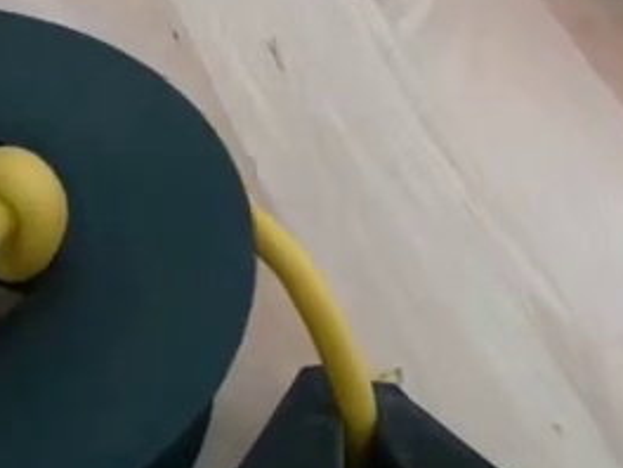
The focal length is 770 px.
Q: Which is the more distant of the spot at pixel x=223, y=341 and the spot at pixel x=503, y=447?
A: the spot at pixel x=503, y=447
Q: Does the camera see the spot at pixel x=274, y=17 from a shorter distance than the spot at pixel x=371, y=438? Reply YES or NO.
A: NO
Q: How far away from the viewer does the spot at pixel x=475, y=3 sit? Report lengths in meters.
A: 0.179 metres
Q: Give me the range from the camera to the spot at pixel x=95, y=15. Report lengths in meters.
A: 0.147 metres
